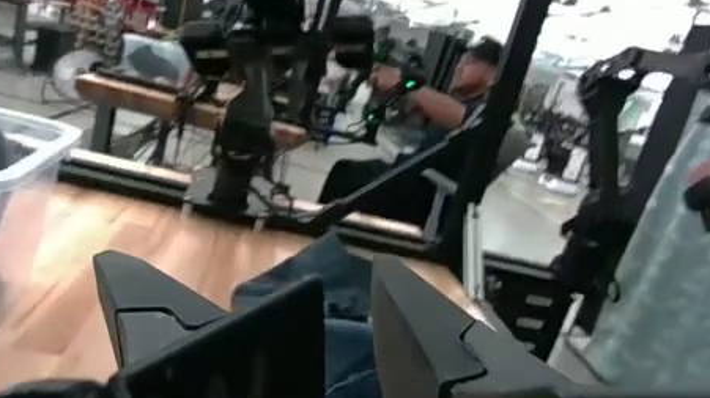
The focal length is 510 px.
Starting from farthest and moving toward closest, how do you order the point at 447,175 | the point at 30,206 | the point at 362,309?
the point at 447,175 → the point at 30,206 → the point at 362,309

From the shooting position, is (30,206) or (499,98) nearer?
(30,206)

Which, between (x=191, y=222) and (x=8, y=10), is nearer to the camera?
(x=191, y=222)

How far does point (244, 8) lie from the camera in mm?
486

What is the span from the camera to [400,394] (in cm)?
8.2

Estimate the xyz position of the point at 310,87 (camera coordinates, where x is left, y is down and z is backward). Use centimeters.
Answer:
(4.7, -11.7, -53.3)

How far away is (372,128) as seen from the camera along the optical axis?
7.318ft

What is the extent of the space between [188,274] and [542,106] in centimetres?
402.3

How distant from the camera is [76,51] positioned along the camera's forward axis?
4.398 m

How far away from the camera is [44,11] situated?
434.7 cm

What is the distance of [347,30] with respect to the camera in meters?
0.496

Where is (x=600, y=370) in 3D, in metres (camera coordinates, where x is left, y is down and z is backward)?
(-1.333, 0.932, -2.806)

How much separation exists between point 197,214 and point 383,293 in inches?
28.08

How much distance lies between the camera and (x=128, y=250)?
584 mm

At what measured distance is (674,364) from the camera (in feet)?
8.018

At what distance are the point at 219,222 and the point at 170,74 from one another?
158.8cm

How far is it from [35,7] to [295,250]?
485.5cm

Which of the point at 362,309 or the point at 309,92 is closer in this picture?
the point at 362,309

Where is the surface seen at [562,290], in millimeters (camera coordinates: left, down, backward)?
(-367, 162, -914)

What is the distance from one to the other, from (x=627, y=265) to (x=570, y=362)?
61.8cm

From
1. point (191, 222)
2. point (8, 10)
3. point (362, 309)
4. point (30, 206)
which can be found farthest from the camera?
point (8, 10)

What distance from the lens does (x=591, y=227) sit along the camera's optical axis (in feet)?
2.945

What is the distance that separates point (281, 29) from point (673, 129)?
2752mm
